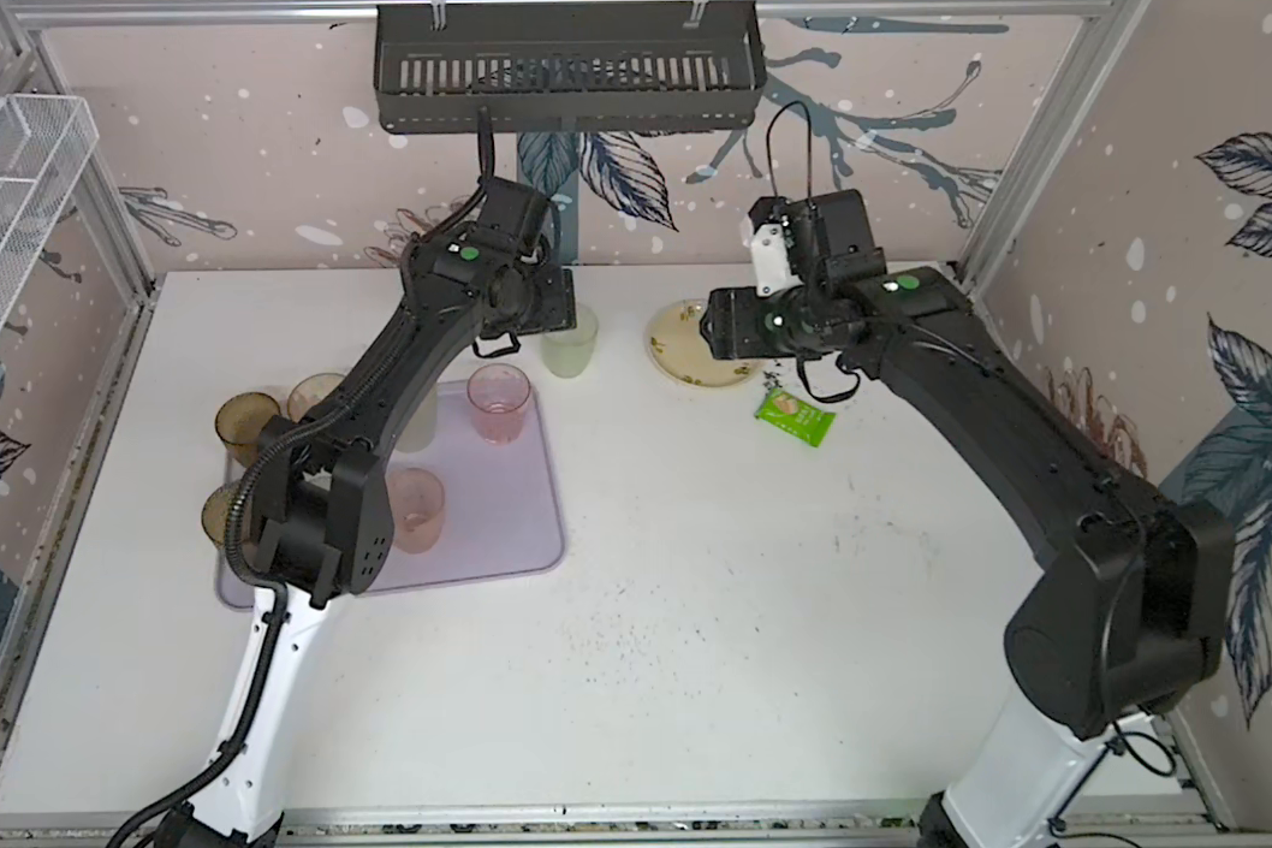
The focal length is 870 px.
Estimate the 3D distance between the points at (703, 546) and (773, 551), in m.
0.078
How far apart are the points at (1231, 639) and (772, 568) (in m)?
0.414
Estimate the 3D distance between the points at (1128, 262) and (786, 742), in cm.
62.5
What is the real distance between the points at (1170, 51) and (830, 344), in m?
0.674
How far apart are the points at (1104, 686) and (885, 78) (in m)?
0.772
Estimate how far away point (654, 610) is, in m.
0.917
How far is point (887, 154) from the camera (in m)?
1.136
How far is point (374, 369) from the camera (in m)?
0.661
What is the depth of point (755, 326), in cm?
78.5
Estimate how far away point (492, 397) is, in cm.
106.4
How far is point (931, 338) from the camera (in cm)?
57.6
